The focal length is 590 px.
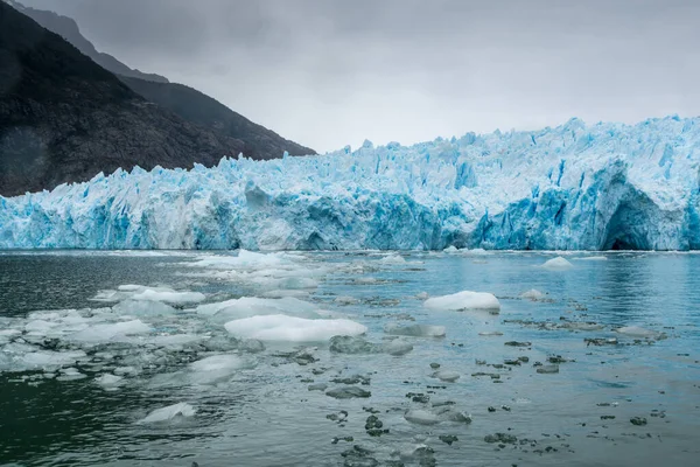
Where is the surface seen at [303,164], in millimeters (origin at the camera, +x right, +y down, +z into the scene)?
(-3608, -5434, 46469)

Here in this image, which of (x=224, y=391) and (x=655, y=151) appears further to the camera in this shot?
(x=655, y=151)

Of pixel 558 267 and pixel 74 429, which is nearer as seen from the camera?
pixel 74 429

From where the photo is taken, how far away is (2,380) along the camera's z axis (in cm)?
682

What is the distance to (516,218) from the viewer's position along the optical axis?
41031 mm

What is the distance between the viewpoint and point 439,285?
58.7 feet

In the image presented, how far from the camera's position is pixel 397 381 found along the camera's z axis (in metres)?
6.85

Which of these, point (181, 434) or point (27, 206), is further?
point (27, 206)

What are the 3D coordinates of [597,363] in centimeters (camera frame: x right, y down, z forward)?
(318, 167, 762)

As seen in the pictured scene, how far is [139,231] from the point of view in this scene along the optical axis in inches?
1818

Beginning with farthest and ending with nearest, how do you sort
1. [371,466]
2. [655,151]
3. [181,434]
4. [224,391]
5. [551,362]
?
1. [655,151]
2. [551,362]
3. [224,391]
4. [181,434]
5. [371,466]

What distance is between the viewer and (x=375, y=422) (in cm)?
532

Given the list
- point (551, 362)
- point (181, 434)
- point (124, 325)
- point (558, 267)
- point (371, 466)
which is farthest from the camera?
point (558, 267)

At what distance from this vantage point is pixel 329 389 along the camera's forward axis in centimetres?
646

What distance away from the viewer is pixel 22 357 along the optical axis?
7.62m

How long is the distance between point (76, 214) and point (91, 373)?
42.4 m

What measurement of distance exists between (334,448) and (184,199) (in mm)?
39435

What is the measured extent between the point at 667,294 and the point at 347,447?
43.7ft

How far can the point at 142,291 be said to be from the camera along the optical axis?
15.2 m

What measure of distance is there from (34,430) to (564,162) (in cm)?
4004

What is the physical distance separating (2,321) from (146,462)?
7660 mm

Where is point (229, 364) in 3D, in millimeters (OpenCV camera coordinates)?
(-1507, 1638, 7406)

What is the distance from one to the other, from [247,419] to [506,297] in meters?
10.7
